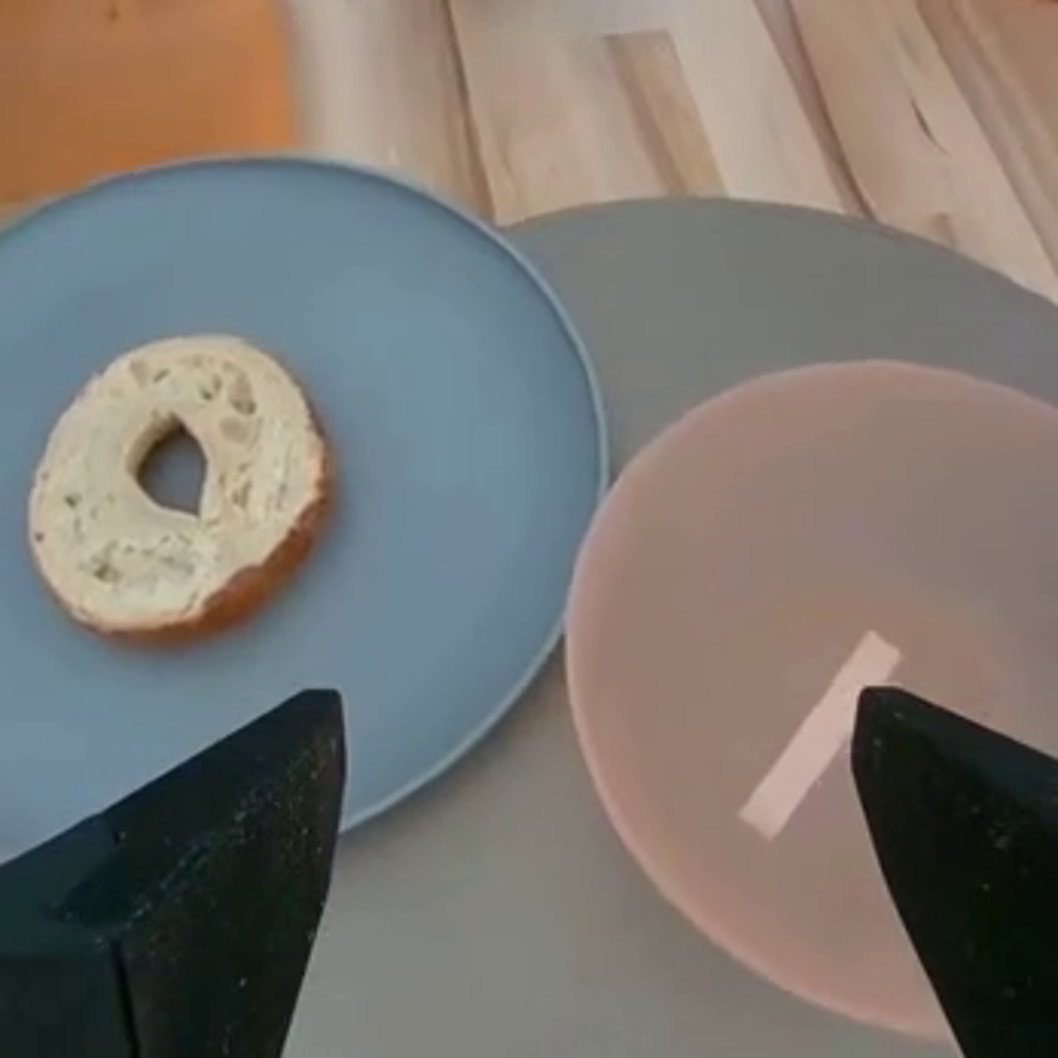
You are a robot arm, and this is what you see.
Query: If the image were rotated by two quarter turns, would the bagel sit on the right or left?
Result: right
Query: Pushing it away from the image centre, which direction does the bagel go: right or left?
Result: left
